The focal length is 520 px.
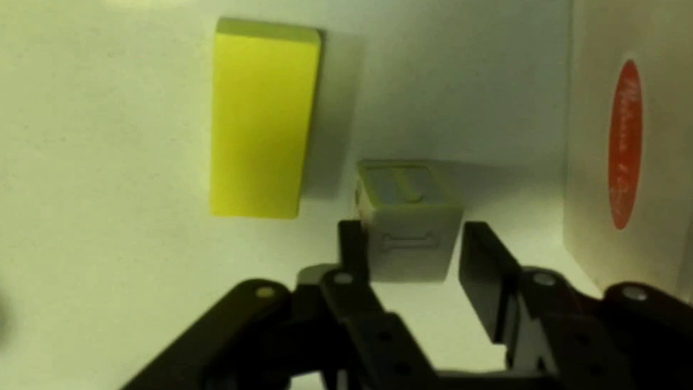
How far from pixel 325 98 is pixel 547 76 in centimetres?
7.2

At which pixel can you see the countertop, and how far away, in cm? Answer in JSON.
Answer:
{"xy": [30, 201], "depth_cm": 17.0}

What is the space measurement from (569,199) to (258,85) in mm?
122

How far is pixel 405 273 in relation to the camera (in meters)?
0.170

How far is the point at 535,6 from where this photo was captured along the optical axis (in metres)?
0.159

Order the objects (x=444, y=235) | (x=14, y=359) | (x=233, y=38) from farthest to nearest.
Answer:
(x=14, y=359) > (x=444, y=235) > (x=233, y=38)

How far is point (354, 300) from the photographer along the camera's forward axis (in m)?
0.116

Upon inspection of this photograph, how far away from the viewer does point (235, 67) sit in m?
0.142

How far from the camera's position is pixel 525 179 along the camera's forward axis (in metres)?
0.194

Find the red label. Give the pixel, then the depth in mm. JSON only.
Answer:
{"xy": [626, 139], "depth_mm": 147}

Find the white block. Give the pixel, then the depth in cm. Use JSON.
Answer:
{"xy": [411, 207], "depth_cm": 15.6}

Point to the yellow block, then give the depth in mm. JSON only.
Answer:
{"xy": [266, 116], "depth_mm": 151}

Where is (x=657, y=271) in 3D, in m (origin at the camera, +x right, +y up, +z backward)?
(0.082, -0.020, -0.143)

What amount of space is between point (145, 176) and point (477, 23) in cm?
11.6

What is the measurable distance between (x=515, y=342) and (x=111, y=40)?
0.137 metres

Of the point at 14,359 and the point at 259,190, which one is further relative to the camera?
the point at 14,359

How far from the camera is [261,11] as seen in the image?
0.485 feet

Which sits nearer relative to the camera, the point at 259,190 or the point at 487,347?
the point at 259,190

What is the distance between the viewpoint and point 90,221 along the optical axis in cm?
17.8

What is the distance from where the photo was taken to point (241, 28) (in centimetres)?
14.4

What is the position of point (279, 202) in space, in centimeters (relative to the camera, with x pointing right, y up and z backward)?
(-2.2, -0.2, -16.8)
